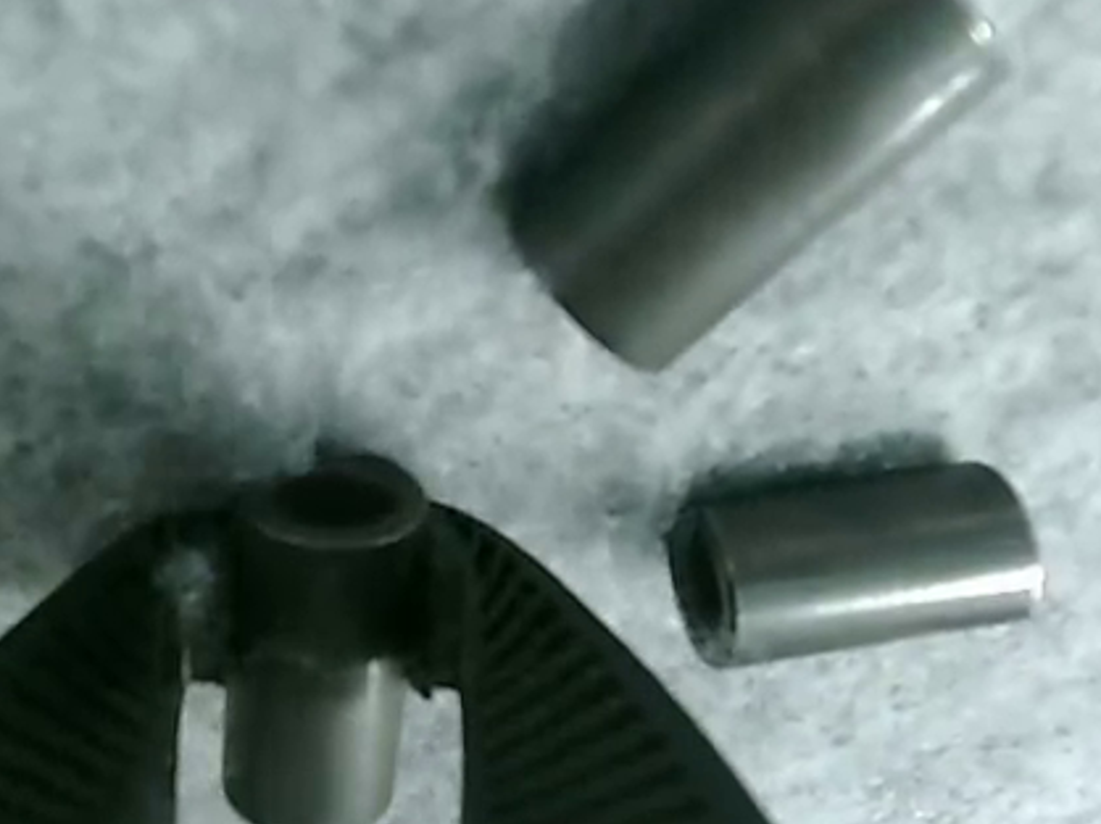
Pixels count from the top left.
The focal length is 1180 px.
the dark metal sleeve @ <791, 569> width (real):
1.7 cm
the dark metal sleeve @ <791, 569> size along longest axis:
3.6 cm
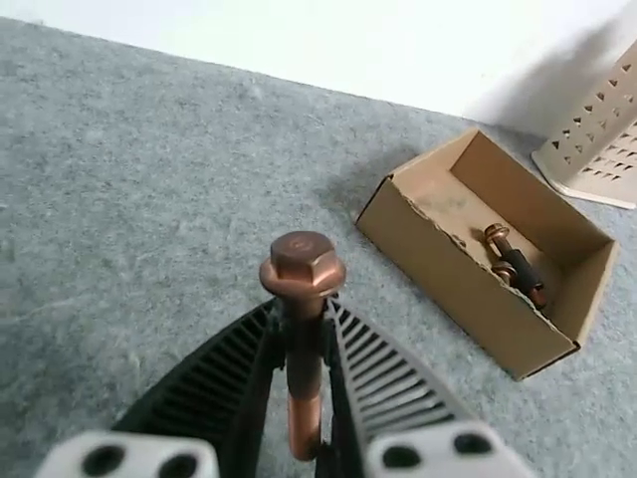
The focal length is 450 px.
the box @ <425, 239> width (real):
15.2 cm
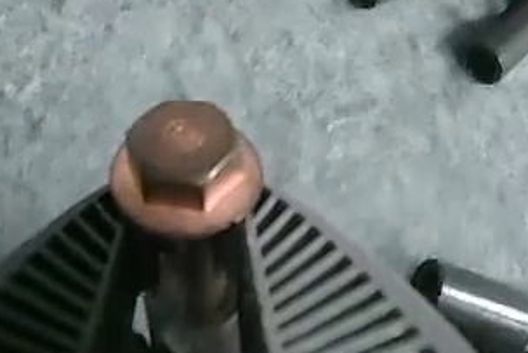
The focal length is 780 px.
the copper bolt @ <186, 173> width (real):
2.0 cm
